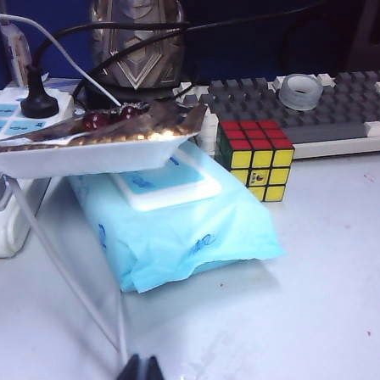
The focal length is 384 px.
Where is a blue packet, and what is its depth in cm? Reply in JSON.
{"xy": [178, 224], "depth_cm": 25.0}
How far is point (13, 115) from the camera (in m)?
0.417
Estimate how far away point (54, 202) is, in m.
0.344
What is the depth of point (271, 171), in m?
0.337
